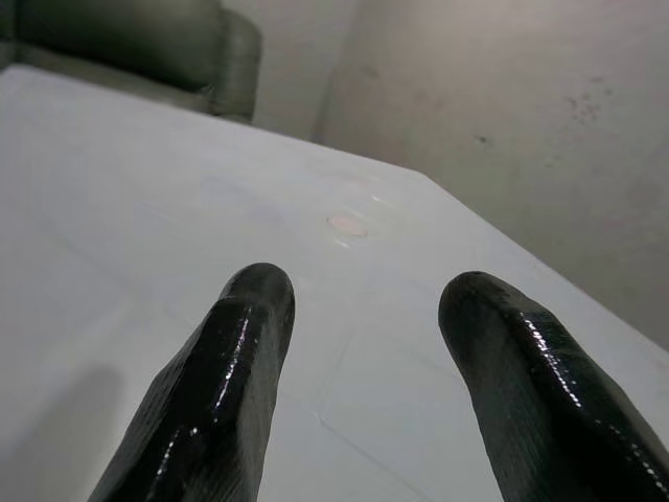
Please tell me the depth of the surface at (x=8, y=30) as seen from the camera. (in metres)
1.115 m or so.
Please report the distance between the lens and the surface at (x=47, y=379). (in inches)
Close to 7.1 in.
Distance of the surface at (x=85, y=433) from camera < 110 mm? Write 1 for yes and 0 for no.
0
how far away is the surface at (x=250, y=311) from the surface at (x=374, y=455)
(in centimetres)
Looks like 16.9 cm.
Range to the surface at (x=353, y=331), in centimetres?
The camera is 30.4 cm from the surface at (x=353, y=331).
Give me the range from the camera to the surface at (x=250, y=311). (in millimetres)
Depth: 73 mm.
